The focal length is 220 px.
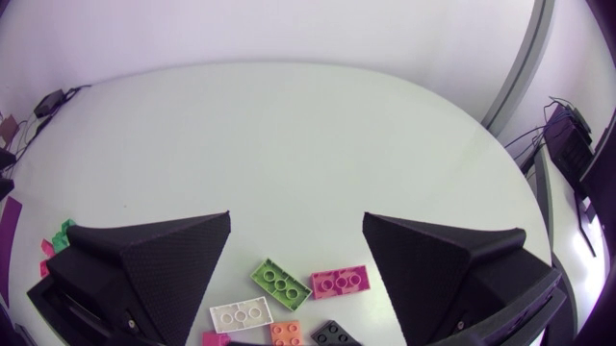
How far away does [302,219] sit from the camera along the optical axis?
0.28m

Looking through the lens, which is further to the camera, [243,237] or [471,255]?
[243,237]

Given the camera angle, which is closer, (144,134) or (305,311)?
(305,311)

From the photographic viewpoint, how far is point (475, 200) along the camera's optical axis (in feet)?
1.01

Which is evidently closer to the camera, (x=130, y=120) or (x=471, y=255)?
(x=471, y=255)

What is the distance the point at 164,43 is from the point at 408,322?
2.532ft

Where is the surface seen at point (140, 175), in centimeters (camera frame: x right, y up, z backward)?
(-27.6, -2.3, -30.6)

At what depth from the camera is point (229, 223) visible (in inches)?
4.20

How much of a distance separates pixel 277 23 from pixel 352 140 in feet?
1.27

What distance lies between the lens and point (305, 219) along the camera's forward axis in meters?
0.28

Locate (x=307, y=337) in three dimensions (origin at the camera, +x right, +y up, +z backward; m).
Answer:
(0.009, -0.195, -0.185)

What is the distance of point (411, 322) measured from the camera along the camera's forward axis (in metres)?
0.06

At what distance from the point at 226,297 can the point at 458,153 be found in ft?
1.62

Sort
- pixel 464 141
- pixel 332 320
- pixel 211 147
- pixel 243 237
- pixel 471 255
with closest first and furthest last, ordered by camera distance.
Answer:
pixel 471 255
pixel 332 320
pixel 243 237
pixel 211 147
pixel 464 141

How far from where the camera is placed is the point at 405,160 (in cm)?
36.1

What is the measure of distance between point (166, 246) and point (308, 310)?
214mm

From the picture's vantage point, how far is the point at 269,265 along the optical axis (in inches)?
8.86

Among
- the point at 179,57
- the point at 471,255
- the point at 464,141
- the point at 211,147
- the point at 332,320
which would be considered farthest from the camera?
the point at 179,57

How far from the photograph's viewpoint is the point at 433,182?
0.33 m

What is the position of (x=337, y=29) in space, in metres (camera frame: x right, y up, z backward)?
(0.103, 0.362, -0.515)

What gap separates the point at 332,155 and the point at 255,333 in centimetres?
28.4

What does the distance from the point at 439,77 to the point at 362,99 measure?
0.39 metres

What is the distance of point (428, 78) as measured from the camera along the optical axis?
61.2 centimetres
